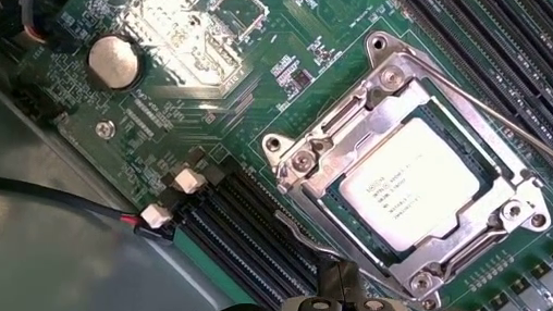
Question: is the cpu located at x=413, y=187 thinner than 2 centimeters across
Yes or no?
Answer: No

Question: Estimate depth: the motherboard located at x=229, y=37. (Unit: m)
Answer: I'd say 0.165 meters.

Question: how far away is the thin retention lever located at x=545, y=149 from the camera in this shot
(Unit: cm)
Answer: Somewhere near 16.1 centimeters.

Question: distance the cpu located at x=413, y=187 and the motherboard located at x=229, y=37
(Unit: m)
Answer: It's about 0.091 meters.

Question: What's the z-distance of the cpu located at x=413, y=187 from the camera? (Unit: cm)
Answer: 16.3 centimeters.

